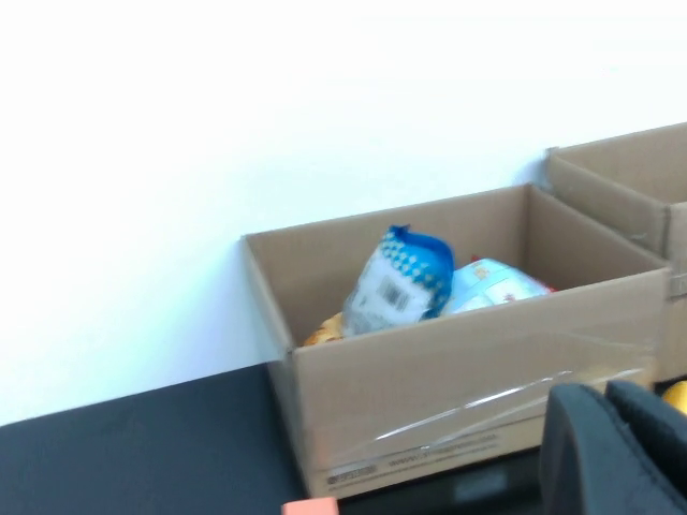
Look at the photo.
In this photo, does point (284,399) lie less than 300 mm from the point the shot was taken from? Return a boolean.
False
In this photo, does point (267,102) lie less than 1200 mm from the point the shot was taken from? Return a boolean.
True
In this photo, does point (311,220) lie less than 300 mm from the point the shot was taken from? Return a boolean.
False
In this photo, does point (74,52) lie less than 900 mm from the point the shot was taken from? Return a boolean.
True
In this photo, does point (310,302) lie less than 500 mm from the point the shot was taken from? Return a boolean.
False
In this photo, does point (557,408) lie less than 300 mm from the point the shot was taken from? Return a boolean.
True
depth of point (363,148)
626 mm.
